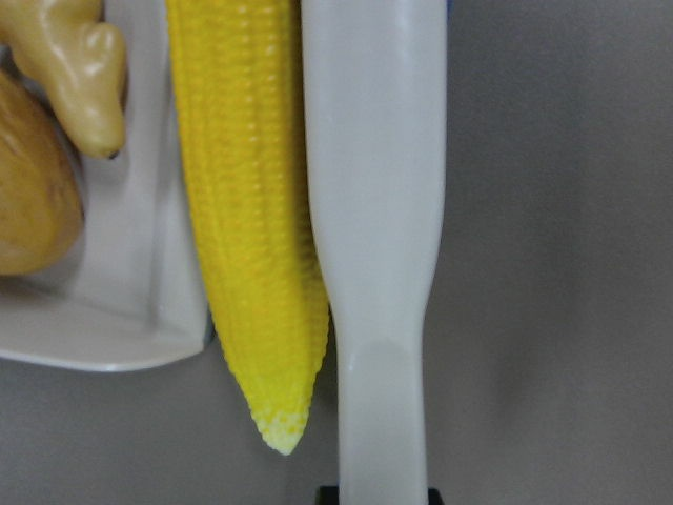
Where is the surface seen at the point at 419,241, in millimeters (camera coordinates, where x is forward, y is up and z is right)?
(116, 2, 19)

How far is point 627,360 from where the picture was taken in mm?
179

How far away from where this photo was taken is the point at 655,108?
170mm

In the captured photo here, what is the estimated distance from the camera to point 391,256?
116 millimetres

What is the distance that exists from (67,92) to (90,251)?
0.07 m

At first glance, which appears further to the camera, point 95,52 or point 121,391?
point 121,391

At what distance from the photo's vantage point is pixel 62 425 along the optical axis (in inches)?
8.69

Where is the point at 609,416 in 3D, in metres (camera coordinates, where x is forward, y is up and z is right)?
(0.181, -0.062, 0.102)

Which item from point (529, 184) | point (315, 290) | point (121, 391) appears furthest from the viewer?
point (121, 391)

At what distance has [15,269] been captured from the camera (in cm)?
17.8

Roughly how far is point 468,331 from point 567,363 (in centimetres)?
3.8

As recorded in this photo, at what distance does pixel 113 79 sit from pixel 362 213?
0.403 ft

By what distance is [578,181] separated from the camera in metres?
0.18

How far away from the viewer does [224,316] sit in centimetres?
16.1

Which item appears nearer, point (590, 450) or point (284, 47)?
point (284, 47)

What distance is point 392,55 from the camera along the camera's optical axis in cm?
11.0

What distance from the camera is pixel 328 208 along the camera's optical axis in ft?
0.38

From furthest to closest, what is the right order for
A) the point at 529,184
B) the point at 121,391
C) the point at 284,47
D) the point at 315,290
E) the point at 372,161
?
1. the point at 121,391
2. the point at 529,184
3. the point at 315,290
4. the point at 284,47
5. the point at 372,161

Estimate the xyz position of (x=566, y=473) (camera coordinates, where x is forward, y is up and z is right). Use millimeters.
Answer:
(186, -85, 87)

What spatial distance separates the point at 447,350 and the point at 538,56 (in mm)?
114

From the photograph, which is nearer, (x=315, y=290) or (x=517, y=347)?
(x=315, y=290)

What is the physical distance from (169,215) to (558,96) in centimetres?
15.7

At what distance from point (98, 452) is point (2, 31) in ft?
0.58
